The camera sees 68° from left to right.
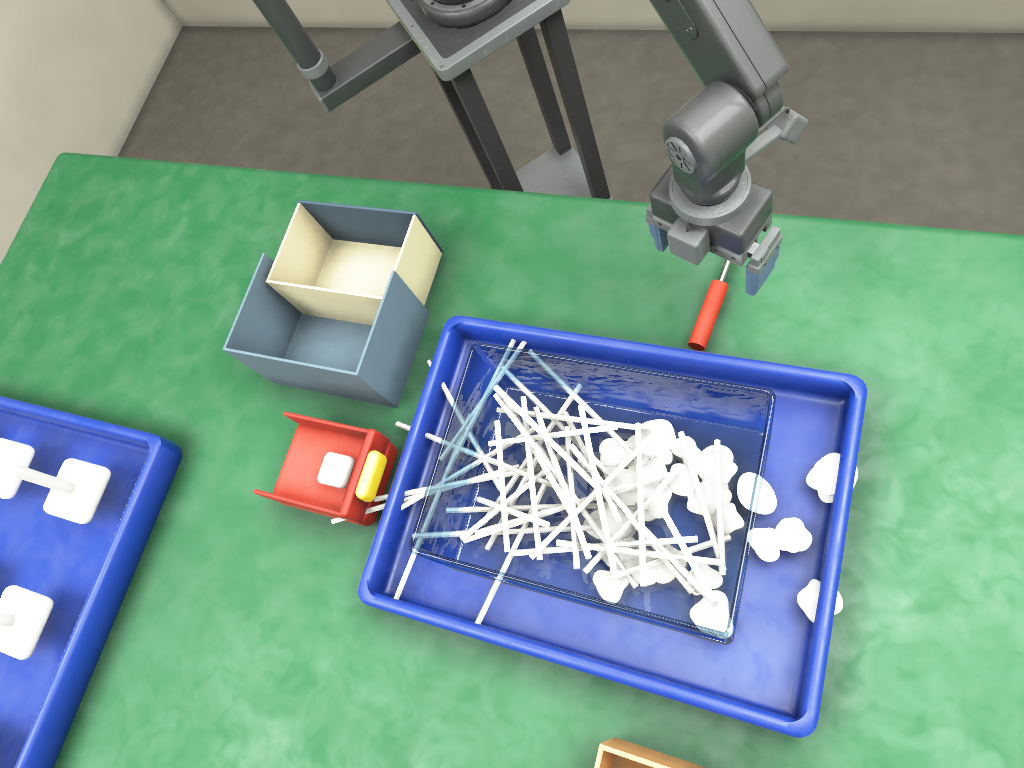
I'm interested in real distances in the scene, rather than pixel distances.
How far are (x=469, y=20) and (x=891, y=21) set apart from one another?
135.4 centimetres

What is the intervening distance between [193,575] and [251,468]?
0.468 feet

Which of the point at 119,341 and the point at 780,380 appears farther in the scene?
the point at 119,341

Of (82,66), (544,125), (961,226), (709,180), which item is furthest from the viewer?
(82,66)

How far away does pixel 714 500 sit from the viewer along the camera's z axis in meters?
0.756

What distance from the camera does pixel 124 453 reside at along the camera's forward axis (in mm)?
1002

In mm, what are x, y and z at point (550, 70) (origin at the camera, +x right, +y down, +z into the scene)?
(105, -853, 2072)

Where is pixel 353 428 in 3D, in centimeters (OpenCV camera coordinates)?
(-17.8, 5.0, 85.8)

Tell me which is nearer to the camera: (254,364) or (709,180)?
(709,180)

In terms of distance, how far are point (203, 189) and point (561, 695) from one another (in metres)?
0.886

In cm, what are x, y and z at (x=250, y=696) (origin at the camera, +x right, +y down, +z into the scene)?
(-29.1, 34.7, 84.7)

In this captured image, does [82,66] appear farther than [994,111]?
Yes

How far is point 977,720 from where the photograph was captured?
2.170 ft

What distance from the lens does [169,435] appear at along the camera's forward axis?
3.296 feet

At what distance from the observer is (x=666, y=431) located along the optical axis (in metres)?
0.795

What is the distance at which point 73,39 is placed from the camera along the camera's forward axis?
7.302 feet

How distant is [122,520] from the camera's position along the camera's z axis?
916 mm

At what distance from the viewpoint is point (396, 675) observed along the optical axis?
81.1 centimetres

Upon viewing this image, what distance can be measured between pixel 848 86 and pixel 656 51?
1.607 ft

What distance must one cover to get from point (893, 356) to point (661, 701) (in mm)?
422

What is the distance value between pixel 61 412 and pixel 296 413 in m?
0.325

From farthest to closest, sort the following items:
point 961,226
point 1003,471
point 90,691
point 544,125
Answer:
point 544,125
point 961,226
point 90,691
point 1003,471

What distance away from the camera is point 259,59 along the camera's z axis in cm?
241.0
